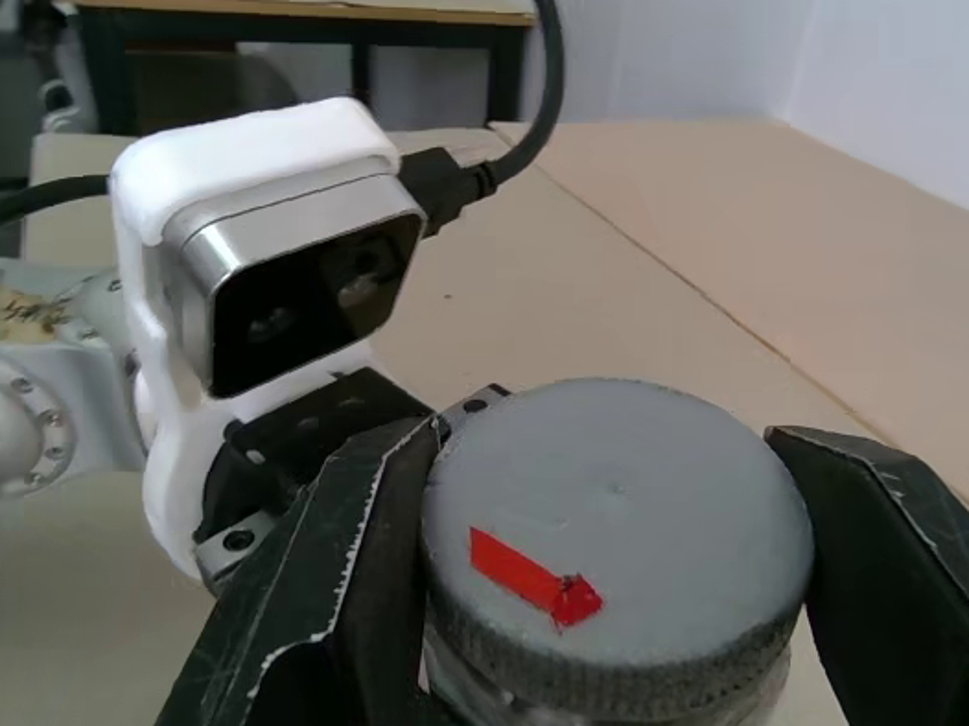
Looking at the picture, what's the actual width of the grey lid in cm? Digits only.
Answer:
4.4
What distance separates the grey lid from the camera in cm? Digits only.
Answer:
9.0
